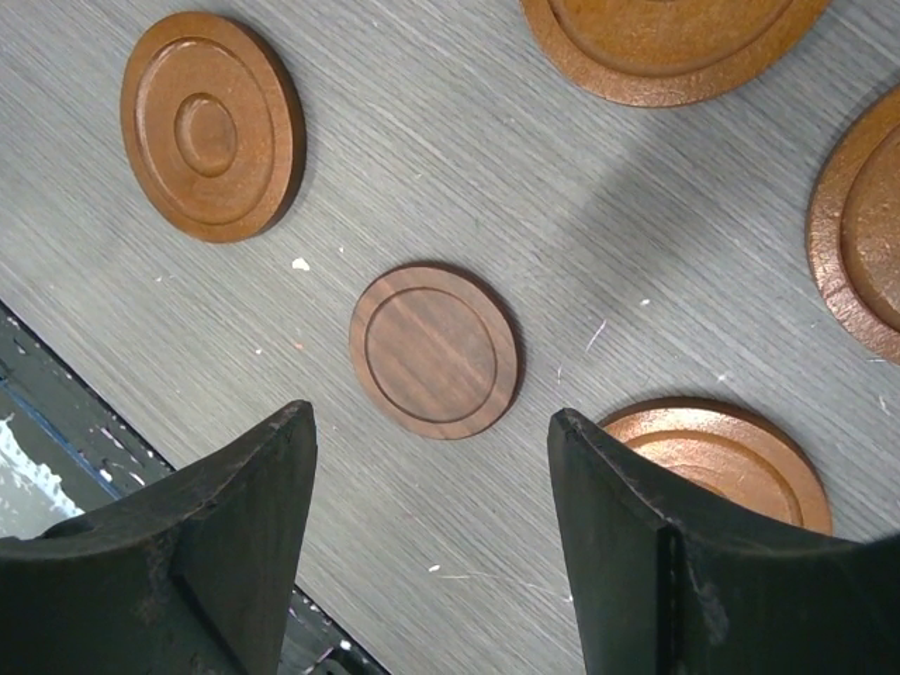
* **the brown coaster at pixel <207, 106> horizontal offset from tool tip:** Left: 11 centimeters.
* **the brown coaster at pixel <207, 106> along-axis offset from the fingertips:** 20 centimeters.
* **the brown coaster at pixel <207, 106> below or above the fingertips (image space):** Above.
